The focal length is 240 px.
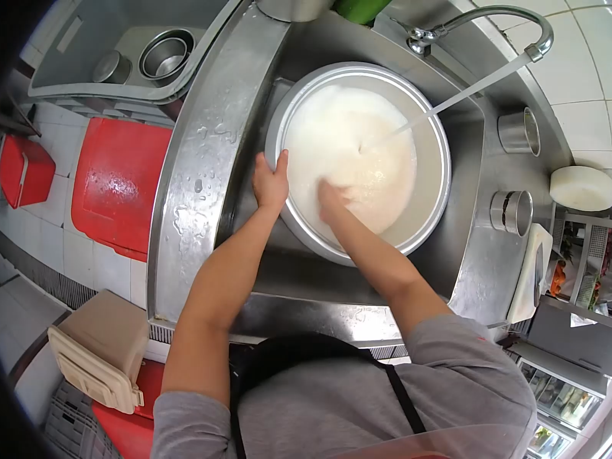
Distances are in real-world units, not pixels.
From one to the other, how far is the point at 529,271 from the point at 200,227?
1.026 metres

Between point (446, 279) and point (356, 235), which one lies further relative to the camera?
point (446, 279)

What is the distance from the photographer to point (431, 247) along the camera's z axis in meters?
0.565

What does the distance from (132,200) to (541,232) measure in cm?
140.7

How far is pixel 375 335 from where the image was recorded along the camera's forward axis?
41.4 cm

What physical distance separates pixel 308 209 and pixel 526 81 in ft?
2.052

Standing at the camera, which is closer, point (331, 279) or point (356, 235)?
point (356, 235)

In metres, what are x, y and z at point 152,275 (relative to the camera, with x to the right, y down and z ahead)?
(-0.232, 0.068, 0.294)

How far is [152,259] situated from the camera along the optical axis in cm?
29.1

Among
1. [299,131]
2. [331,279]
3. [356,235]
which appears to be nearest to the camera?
[356,235]

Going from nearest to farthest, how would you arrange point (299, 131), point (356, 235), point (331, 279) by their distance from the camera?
point (356, 235) → point (299, 131) → point (331, 279)

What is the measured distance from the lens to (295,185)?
0.468 metres

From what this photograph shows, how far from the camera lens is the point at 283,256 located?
0.715 meters

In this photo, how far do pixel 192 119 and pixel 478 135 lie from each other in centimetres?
63.2

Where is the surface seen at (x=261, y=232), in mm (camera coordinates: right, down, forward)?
(-67, 4, 354)

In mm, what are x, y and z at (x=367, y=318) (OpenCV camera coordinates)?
(111, 165, 403)

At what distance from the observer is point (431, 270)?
54.4 centimetres

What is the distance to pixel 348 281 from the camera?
0.752m

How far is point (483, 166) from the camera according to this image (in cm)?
44.0

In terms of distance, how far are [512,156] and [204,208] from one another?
2.600ft

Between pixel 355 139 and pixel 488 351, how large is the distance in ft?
1.704

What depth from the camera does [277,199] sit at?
0.391 metres
